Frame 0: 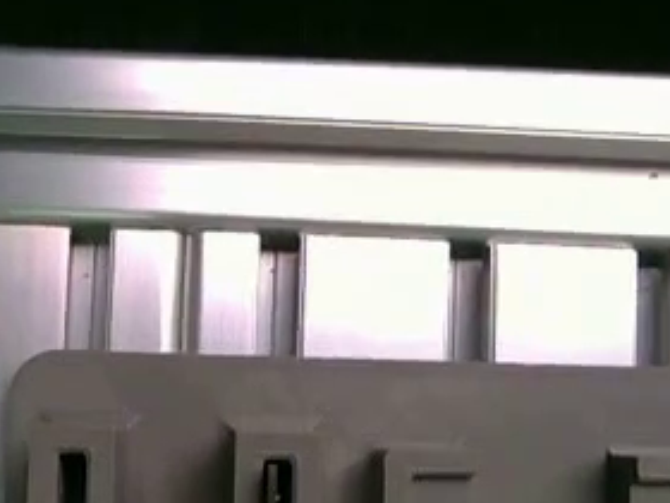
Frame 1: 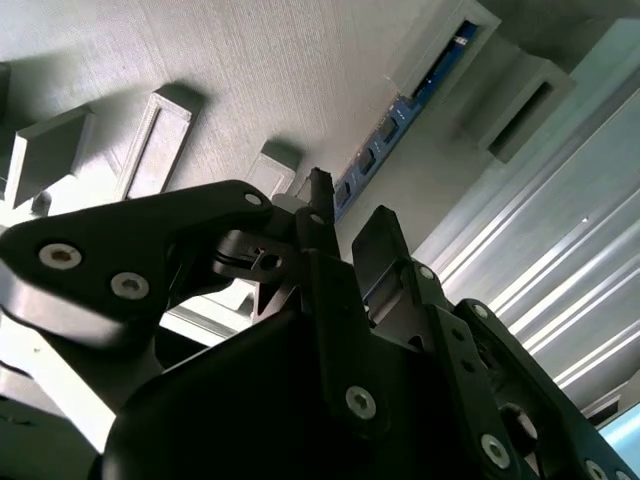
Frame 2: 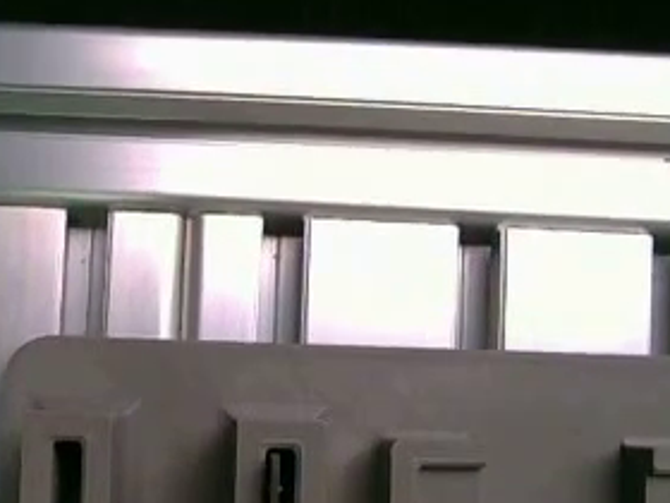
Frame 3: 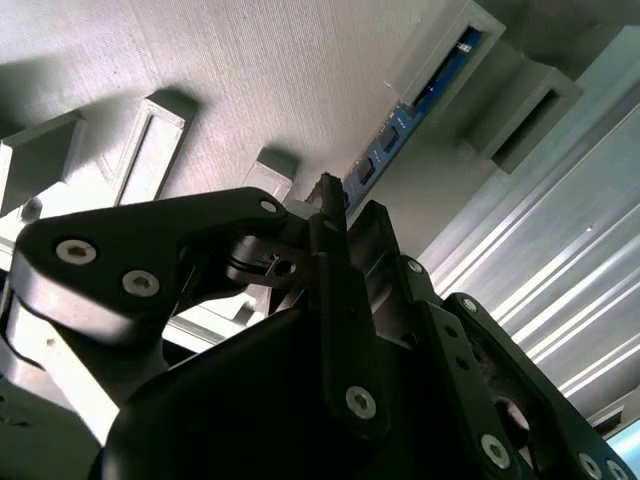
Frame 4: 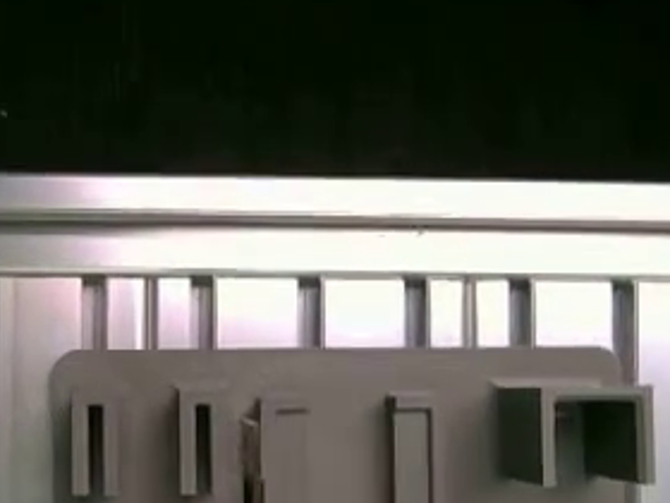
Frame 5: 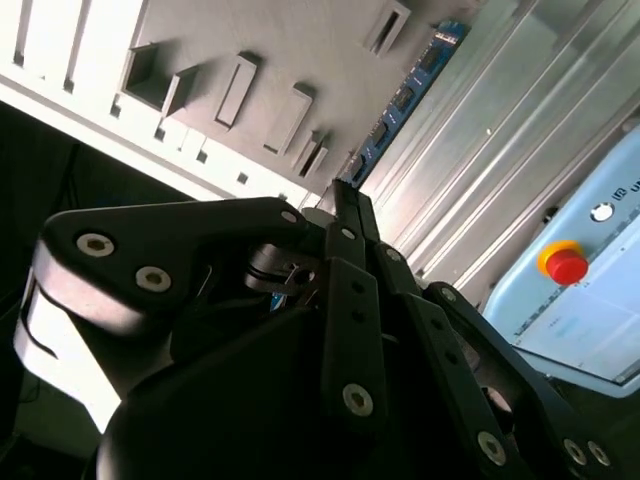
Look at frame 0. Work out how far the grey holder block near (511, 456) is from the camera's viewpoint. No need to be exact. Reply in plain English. Depth: 0.19 metres.
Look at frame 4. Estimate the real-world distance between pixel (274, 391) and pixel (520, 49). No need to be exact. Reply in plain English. roughly 1.00 metres
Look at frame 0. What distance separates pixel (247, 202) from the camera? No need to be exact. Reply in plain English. That's 0.20 metres.
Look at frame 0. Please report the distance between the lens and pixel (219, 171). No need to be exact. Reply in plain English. Depth: 0.20 metres.
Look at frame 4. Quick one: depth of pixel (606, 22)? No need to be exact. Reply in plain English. It's about 1.28 metres away.
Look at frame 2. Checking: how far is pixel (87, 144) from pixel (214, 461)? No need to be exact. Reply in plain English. Roughly 0.07 metres.
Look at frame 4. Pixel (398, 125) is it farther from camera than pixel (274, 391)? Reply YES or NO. YES
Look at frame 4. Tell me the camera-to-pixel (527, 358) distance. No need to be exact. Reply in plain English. It's about 0.36 metres away.
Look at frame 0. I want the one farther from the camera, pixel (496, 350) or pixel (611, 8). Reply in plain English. Probably pixel (611, 8).
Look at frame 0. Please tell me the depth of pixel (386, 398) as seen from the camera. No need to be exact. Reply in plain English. About 0.19 metres from the camera.
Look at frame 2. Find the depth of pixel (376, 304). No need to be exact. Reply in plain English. I'd say 0.19 metres.
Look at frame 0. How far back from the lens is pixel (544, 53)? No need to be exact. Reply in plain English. Maybe 1.02 metres.
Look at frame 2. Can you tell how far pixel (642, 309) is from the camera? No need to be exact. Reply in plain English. 0.20 metres or so.
